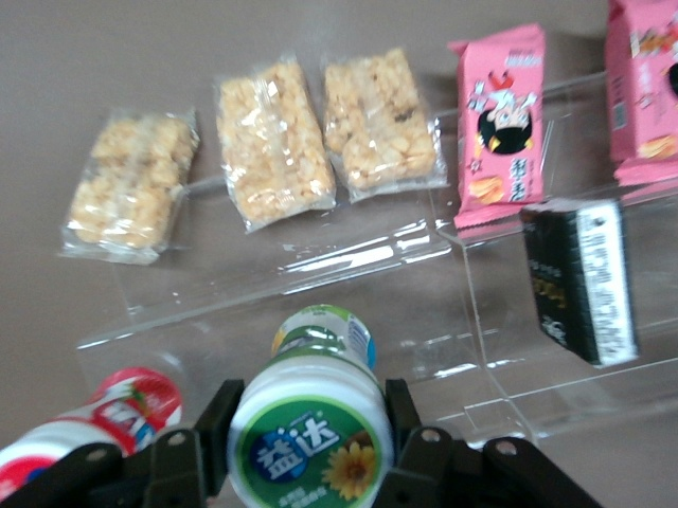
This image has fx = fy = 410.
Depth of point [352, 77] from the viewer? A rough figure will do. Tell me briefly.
Roughly 28 cm from the viewpoint.
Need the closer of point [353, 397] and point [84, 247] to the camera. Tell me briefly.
Point [353, 397] is nearer the lens.
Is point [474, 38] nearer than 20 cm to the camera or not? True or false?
false
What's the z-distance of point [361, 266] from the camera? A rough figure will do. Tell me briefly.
Around 32 cm.
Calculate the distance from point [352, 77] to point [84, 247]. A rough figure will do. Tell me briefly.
Close to 21 cm.
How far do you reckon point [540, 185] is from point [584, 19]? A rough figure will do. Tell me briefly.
Straight line: 15 cm.
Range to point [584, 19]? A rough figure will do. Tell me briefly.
It's 30 cm away.
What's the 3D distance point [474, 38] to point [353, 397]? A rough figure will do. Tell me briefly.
Close to 29 cm.
